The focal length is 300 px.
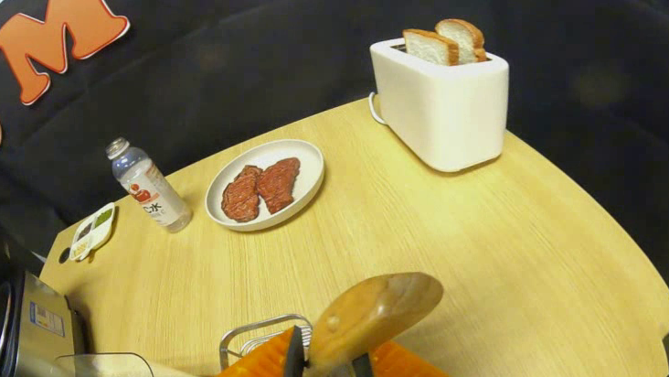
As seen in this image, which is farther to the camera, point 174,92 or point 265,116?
point 265,116

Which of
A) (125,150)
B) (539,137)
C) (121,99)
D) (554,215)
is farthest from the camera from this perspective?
(539,137)

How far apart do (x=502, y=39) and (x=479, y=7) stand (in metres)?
0.107

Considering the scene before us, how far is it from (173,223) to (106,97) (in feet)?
1.230

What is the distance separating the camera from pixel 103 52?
39.6 cm

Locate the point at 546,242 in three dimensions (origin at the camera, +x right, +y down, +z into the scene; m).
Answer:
(0.227, 0.060, 0.249)

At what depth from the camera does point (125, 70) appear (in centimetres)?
44.7

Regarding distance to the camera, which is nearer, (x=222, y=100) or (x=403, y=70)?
(x=403, y=70)

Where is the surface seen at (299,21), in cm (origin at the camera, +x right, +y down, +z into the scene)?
(-6.6, -38.2, 50.1)

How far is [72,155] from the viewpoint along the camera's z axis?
0.504 meters

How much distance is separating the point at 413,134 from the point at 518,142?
0.175 meters

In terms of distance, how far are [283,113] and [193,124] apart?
20.6cm

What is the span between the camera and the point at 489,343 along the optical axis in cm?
19.3

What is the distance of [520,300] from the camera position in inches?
8.40

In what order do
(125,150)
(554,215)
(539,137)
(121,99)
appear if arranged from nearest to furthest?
(554,215), (125,150), (121,99), (539,137)

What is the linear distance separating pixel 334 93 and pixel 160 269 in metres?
0.531

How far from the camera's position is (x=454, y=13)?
53.8 centimetres

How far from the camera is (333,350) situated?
0.093 meters

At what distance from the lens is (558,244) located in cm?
24.0

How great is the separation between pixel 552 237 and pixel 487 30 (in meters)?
0.626

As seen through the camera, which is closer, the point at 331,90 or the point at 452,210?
the point at 452,210

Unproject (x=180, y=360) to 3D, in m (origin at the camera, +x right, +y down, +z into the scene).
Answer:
(-0.173, 0.218, 0.245)

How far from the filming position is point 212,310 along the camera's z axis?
29.5 centimetres
